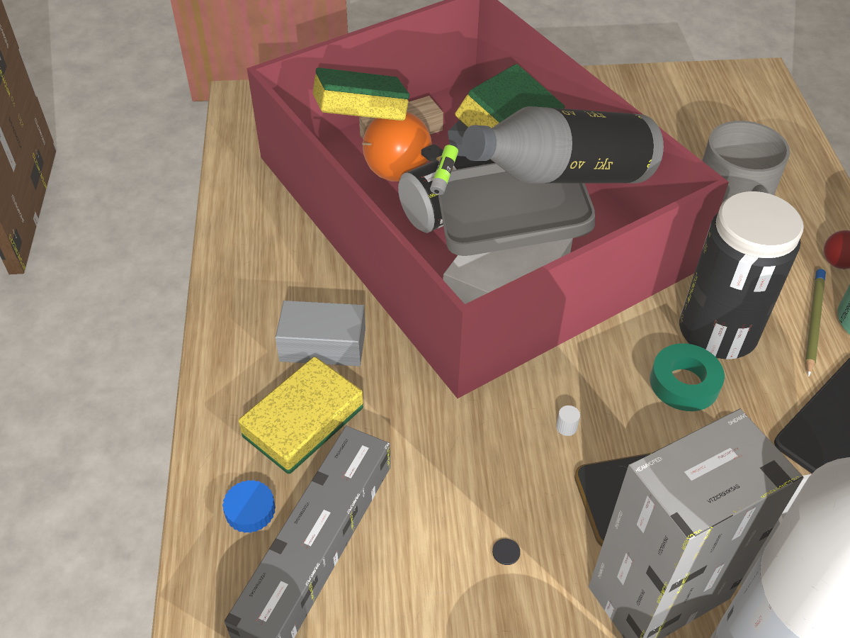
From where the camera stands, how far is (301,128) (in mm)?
921

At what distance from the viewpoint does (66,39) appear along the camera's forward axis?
250.2 cm

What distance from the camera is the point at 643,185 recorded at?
97.6 centimetres

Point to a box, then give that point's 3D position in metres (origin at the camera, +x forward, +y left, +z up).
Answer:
(690, 526), at (0.574, -0.162, -0.126)

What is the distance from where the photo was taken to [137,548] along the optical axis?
5.095 feet

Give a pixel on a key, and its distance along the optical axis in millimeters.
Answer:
(432, 153), 973 millimeters

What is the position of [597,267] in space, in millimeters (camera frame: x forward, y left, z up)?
(844, -155, 46)

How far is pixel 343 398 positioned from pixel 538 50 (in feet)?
1.522

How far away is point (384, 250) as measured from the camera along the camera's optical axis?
2.825 ft

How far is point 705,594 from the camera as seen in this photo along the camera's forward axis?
686 mm

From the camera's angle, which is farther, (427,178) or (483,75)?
(483,75)

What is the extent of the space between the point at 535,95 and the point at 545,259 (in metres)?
0.174

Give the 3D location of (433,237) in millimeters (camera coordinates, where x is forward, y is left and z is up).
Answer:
(990, -9, 85)

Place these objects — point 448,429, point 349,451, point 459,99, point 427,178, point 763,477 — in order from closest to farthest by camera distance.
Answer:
point 763,477
point 349,451
point 448,429
point 427,178
point 459,99

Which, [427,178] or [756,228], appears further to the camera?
[427,178]

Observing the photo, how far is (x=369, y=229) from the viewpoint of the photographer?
34.36 inches

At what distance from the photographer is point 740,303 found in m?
0.826

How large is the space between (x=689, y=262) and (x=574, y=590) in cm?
36.8

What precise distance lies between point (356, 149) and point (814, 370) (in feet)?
1.782
